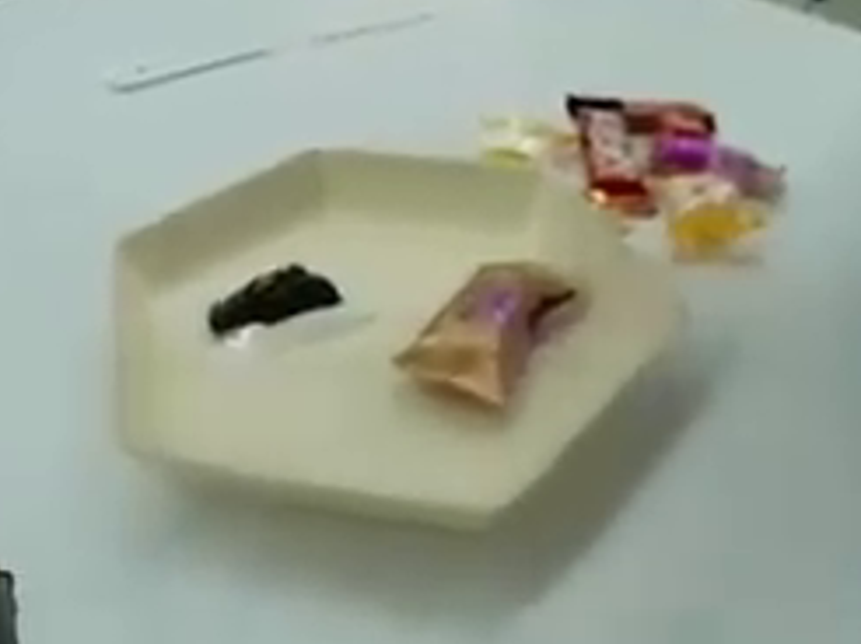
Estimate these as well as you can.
**i need the depth for the cream hexagonal tray
[mm]**
247mm

**What distance separates the snack at x=470, y=351 from the camera, in mm?**
250mm

**Measure the width of the snack at x=470, y=351 from the image. [mm]**
35mm

**need distance the cream hexagonal tray at x=306, y=414 to the snack at x=470, y=351
[mm]**
60mm

